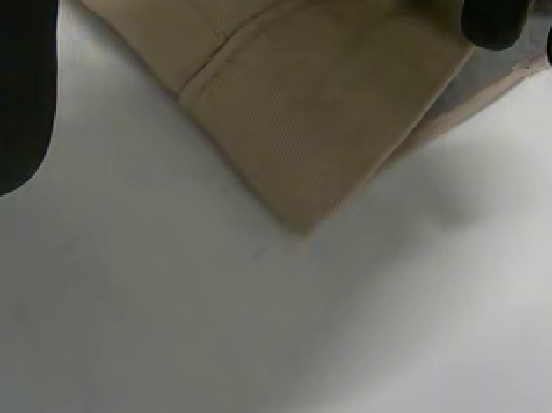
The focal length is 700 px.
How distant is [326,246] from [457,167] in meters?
0.07

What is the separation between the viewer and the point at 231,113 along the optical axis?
5.92 inches

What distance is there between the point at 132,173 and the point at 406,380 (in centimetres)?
6.9

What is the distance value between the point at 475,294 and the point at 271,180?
6.2 cm

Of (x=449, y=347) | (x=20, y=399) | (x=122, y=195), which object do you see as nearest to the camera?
(x=20, y=399)

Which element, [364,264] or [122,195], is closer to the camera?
[122,195]

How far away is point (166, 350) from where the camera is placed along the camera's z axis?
12.0 cm

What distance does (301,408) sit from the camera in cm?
12.8

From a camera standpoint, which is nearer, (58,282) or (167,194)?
(58,282)

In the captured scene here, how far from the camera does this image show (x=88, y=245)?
12.4 cm

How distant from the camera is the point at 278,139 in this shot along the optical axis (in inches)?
5.89

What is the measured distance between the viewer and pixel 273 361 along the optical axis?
13.0 cm

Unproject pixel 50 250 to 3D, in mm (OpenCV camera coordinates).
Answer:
(-37, 7, 119)

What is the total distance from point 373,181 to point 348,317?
1.66 inches

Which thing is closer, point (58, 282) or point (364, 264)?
point (58, 282)

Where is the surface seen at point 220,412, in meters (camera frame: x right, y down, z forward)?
(-0.009, 0.034, 0.119)

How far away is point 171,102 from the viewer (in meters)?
0.15

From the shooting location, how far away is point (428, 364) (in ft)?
0.49

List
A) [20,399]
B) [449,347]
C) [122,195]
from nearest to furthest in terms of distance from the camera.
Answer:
[20,399] < [122,195] < [449,347]

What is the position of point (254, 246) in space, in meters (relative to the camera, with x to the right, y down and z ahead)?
(-0.004, 0.008, 0.143)

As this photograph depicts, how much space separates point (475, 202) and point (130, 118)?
0.10 metres

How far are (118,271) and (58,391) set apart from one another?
23 mm

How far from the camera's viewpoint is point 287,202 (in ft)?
0.49
